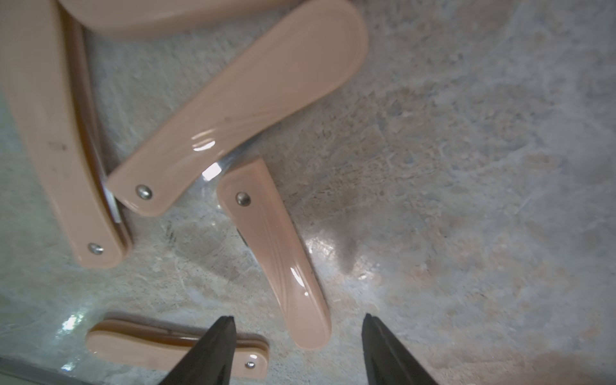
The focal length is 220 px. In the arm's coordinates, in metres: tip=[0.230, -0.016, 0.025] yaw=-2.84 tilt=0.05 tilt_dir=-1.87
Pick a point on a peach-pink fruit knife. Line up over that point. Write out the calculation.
Peach-pink fruit knife: at (277, 253)
Where the gripper would land: (299, 305)
Gap right in the image ≈ -0.010 m
Gap up in the image ≈ 0.026 m
Image right, in the arm's axes = (cos(yaw), sin(yaw)) = (cos(-2.84), sin(-2.84)) = (-0.955, -0.297)
Image up, in the arm's axes = (-sin(yaw), cos(yaw)) = (0.297, -0.955)
Move = gap right · image right + gap up · image up = -0.010 · (-0.955, -0.297) + 0.026 · (0.297, -0.955) = (0.017, -0.022) m
Goal = tip + move = (0.230, -0.016) + (0.017, -0.022) = (0.247, -0.038) m
Distance to move = √(0.017² + (-0.022)²) = 0.028 m
Lined up before moving (within 0.02 m)? 0.028 ≥ 0.02, so no
